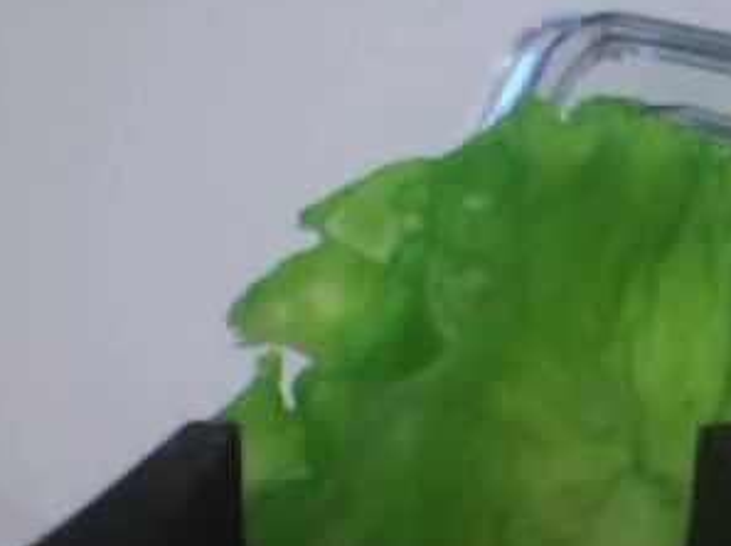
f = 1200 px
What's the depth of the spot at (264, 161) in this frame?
0.295 meters

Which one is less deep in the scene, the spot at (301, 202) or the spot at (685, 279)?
the spot at (685, 279)

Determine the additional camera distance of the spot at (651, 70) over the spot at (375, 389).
0.098 meters

